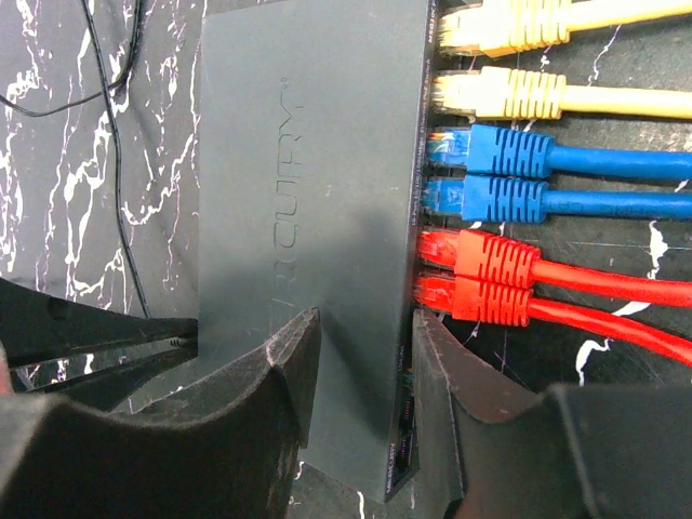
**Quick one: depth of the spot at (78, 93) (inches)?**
Around 11.9 in

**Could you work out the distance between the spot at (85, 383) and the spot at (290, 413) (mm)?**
Around 89 mm

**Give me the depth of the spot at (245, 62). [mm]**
Around 167 mm

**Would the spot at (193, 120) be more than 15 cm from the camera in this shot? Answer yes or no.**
Yes

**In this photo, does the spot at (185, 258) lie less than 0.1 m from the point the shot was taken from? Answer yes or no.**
No

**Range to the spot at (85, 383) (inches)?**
Around 6.2 in

